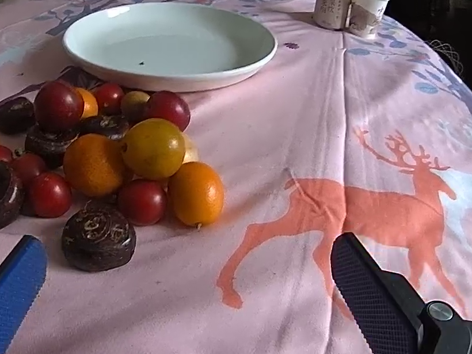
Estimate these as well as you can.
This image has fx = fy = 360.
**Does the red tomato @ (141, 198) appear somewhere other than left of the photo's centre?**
no

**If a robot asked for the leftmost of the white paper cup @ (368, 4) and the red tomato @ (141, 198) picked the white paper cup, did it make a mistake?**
yes

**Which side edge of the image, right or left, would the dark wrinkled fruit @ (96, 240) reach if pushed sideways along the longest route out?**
right

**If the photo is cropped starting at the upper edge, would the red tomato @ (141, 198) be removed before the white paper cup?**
no

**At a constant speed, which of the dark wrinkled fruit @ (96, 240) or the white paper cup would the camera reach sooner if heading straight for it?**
the dark wrinkled fruit

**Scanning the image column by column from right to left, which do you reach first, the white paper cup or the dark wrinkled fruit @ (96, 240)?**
the white paper cup

